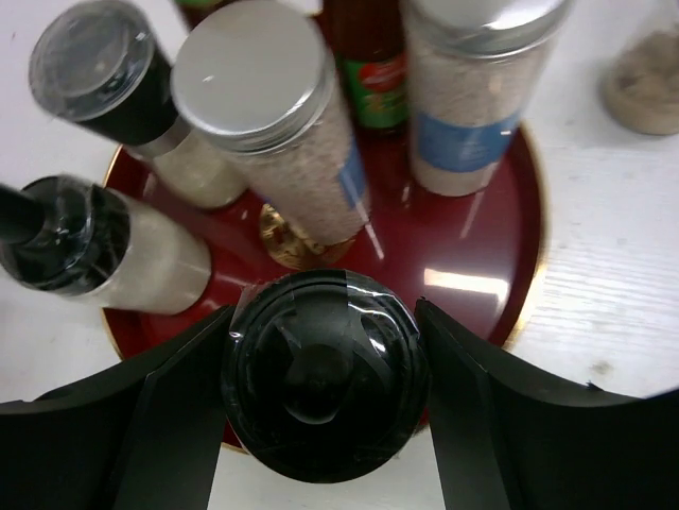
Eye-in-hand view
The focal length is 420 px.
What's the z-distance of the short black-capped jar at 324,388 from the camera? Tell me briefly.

The depth is 11.1 centimetres.

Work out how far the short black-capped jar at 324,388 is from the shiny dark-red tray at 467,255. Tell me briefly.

Best guess: 18.3 centimetres.

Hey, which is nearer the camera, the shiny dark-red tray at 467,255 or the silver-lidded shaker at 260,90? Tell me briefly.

The silver-lidded shaker is the nearer one.

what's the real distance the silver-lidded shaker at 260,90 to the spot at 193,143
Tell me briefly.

About 10.6 centimetres.

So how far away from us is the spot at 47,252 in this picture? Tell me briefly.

The camera is 18.5 centimetres from the spot at 47,252.

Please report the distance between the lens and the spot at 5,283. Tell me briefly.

About 32.7 centimetres from the camera.

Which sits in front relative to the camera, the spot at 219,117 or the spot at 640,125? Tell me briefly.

The spot at 219,117 is closest.

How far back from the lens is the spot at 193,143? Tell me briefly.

Estimated at 23.5 centimetres.

